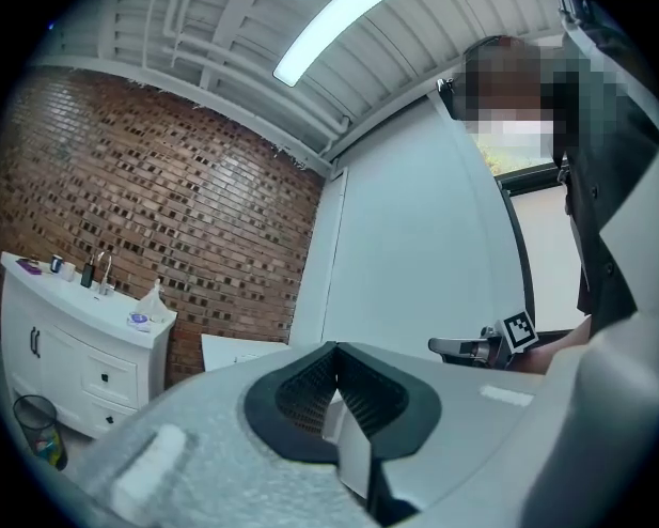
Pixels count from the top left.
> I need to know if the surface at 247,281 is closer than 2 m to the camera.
yes
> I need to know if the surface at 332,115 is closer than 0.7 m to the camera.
no
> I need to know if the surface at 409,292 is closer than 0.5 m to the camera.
no
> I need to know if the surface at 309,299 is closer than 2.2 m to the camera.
yes
